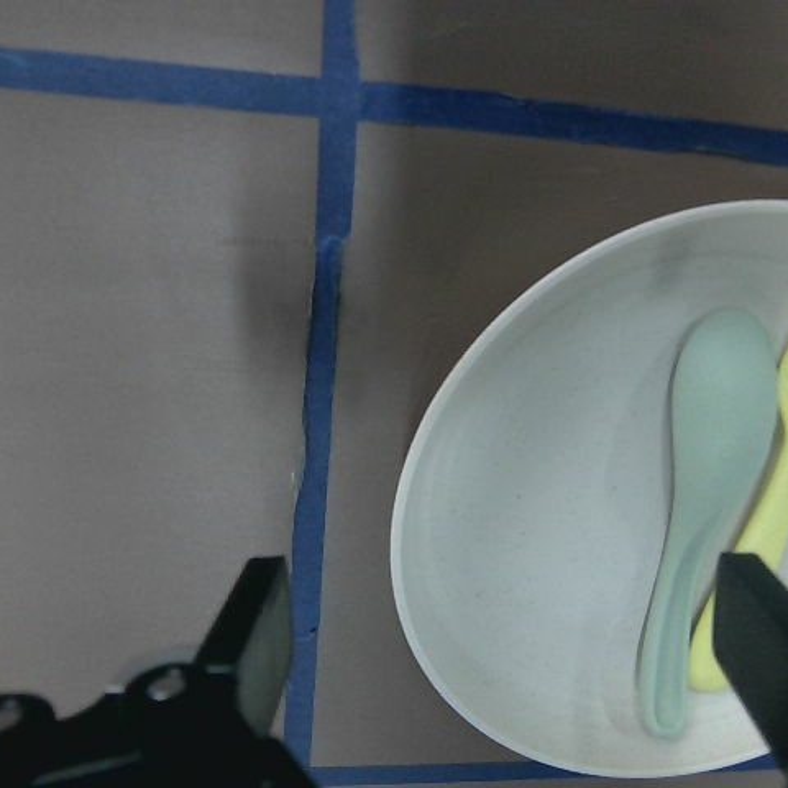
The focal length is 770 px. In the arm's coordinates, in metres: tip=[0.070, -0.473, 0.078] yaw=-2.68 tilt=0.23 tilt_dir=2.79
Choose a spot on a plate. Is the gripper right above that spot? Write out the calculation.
Plate: pixel (532, 544)
Going straight down, the gripper lands at: (453, 441)
Error right in the image ≈ 0.027 m
Error up in the image ≈ -0.045 m
Image right, in the arm's axes = (cos(yaw), sin(yaw)) = (cos(-2.68), sin(-2.68)) = (-0.895, -0.445)
Image up, in the arm's axes = (-sin(yaw), cos(yaw)) = (0.445, -0.895)
Move = error right × image right + error up × image up = 0.027 × (-0.895, -0.445) + (-0.045) × (0.445, -0.895) = (-0.044, 0.028) m
Target = tip + move = (0.070, -0.473) + (-0.044, 0.028) = (0.026, -0.445) m
Distance to move = √((-0.044)² + 0.028²) = 0.052 m
Lined up (within 0.02 m)? 0.052 ≥ 0.02, so no
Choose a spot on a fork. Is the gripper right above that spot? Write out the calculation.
Fork: pixel (787, 494)
Going straight down, the gripper lands at: (453, 441)
Error right in the image ≈ 0.108 m
Error up in the image ≈ -0.029 m
Image right, in the arm's axes = (cos(yaw), sin(yaw)) = (cos(-2.68), sin(-2.68)) = (-0.895, -0.445)
Image up, in the arm's axes = (-sin(yaw), cos(yaw)) = (0.445, -0.895)
Move = error right × image right + error up × image up = 0.108 × (-0.895, -0.445) + (-0.029) × (0.445, -0.895) = (-0.110, -0.022) m
Target = tip + move = (0.070, -0.473) + (-0.110, -0.022) = (-0.040, -0.495) m
Distance to move = √((-0.110)² + (-0.022)²) = 0.112 m
Lined up (within 0.02 m)? 0.112 ≥ 0.02, so no
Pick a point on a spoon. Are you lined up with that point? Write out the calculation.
Spoon: pixel (708, 511)
Going straight down, the gripper lands at: (453, 441)
Error right in the image ≈ 0.081 m
Error up in the image ≈ -0.032 m
Image right, in the arm's axes = (cos(yaw), sin(yaw)) = (cos(-2.68), sin(-2.68)) = (-0.895, -0.445)
Image up, in the arm's axes = (-sin(yaw), cos(yaw)) = (0.445, -0.895)
Move = error right × image right + error up × image up = 0.081 × (-0.895, -0.445) + (-0.032) × (0.445, -0.895) = (-0.087, -0.007) m
Target = tip + move = (0.070, -0.473) + (-0.087, -0.007) = (-0.017, -0.480) m
Distance to move = √((-0.087)² + (-0.007)²) = 0.087 m
Lined up (within 0.02 m)? 0.087 ≥ 0.02, so no
